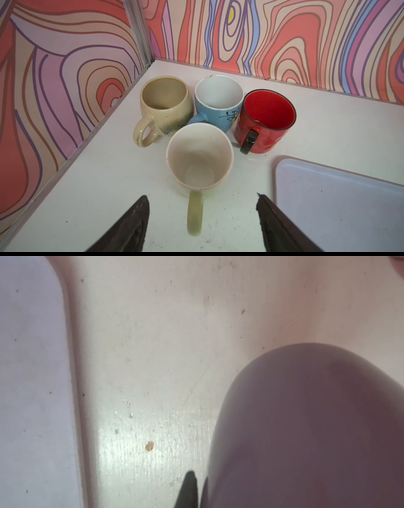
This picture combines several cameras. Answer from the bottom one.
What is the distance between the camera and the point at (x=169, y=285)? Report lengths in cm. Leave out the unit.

15.2

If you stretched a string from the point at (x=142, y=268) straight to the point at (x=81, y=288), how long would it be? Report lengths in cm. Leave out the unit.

4.1

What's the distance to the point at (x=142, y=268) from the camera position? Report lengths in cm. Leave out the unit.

14.8

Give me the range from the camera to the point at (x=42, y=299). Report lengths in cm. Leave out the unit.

14.9

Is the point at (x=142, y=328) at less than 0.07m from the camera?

No.

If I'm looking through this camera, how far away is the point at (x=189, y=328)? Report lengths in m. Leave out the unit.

0.162

